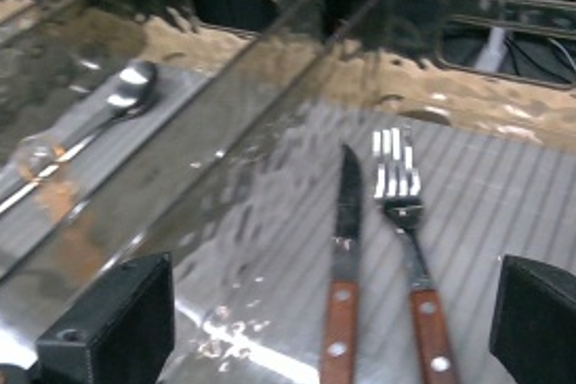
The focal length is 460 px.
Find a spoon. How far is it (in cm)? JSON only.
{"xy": [45, 154], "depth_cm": 32.0}
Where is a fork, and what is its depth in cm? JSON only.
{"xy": [398, 187], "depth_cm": 26.3}
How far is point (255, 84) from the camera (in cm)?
25.3
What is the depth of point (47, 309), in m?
0.180
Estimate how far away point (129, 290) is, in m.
0.079
